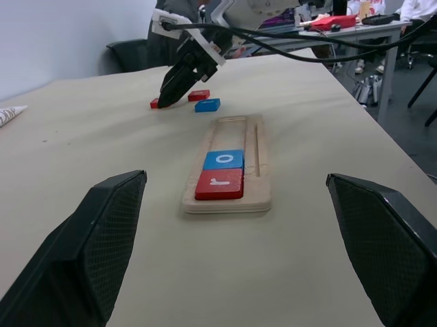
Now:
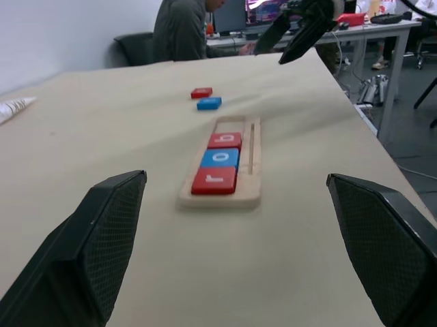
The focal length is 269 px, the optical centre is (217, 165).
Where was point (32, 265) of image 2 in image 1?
on the gripper
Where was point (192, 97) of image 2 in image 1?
[190, 100]
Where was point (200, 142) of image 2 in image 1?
[201, 144]
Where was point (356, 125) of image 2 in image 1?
[363, 121]
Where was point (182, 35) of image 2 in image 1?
[176, 40]
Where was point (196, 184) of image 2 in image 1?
[200, 188]
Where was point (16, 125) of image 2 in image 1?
[5, 134]
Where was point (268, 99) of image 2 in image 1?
[268, 99]
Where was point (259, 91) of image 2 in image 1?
[258, 92]
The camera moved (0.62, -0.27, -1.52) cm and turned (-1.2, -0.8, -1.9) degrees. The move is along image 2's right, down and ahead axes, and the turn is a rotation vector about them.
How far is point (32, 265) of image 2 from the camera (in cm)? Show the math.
Match in image 1: it moves with the camera, so can't triangulate
Depth ≈ 5.7 cm
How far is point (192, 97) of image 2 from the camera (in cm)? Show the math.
Match in image 1: (190, 100)
Lens distortion: small
Without the rotation = (190, 100) rotated by (1.2, 0.8, 1.9) degrees = (196, 93)
Shift in x = 196 − 192 = 4 px, too small to triangulate
Depth ≈ 42.8 cm
